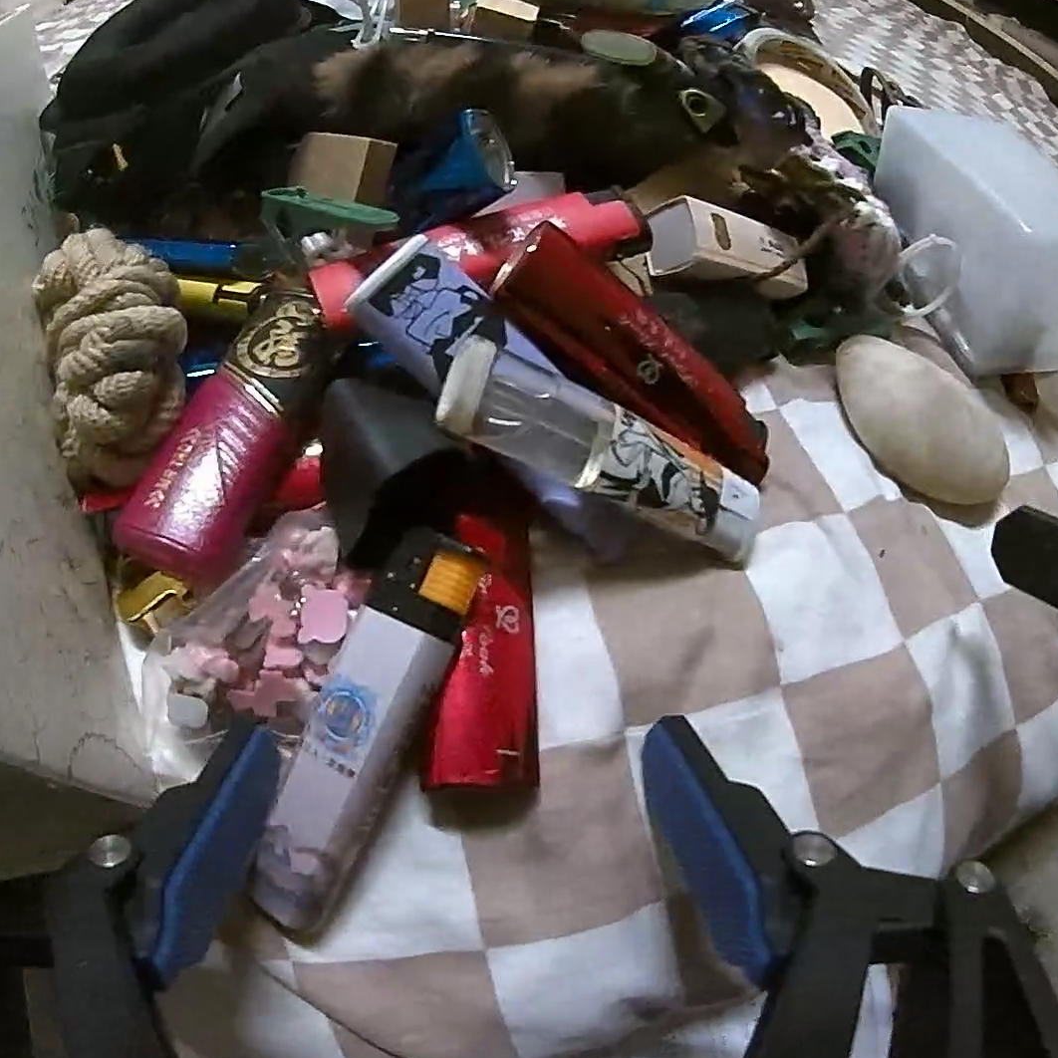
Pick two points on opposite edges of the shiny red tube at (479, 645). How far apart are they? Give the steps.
Physical span ≈ 5.5 cm
Edge pixels: (479, 500), (479, 791)
Apparent span = 791 - 500 = 291 px
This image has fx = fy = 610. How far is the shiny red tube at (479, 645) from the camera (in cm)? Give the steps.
Depth = focal length · physical span / apparent span = 610 · 5.5 / 291 = 11.5 cm
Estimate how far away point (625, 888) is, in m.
0.108
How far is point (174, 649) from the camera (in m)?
0.114
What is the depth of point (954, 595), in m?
0.127
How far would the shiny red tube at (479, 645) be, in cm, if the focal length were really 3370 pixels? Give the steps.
Depth = focal length · physical span / apparent span = 3370 · 5.5 / 291 = 63.7 cm
